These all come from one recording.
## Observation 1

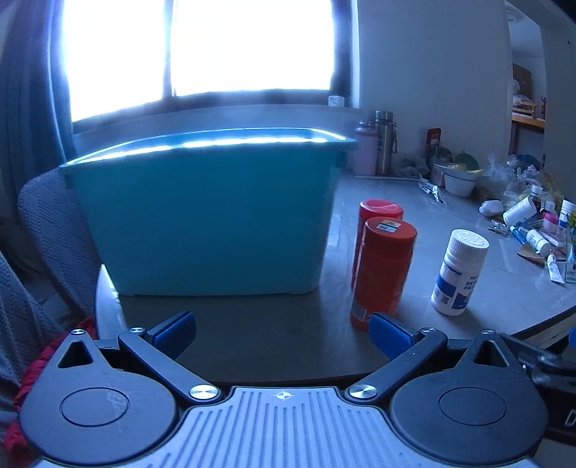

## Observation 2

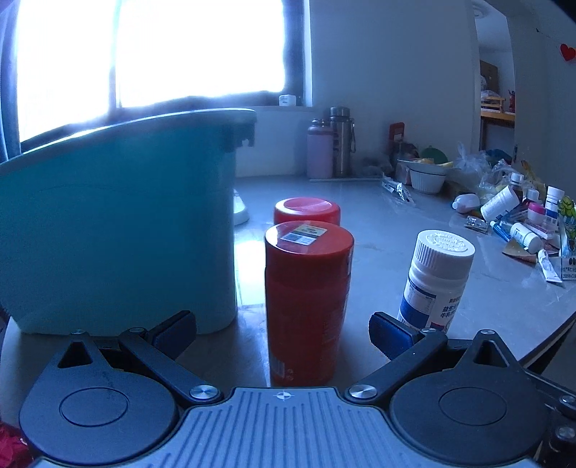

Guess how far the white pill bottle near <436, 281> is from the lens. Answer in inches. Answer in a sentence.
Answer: The depth is 7 in.
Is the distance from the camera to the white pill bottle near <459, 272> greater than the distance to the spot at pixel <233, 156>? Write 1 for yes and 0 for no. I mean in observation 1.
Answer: 1
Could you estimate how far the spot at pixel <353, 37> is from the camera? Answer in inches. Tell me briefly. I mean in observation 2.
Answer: 28 in from the camera.
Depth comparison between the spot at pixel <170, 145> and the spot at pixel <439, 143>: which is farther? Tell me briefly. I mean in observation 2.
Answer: The spot at pixel <439, 143>, I'd say.
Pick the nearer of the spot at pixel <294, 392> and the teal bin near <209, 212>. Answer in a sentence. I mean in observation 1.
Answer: I'd say the spot at pixel <294, 392>.
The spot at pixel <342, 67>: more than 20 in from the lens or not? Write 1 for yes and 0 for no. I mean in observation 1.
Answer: 1
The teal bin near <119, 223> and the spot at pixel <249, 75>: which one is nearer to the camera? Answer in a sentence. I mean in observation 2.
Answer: The teal bin near <119, 223> is nearer the lens.
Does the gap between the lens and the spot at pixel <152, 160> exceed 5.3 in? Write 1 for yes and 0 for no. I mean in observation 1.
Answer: 1
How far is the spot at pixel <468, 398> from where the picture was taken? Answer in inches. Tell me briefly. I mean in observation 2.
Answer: 2 in or so.
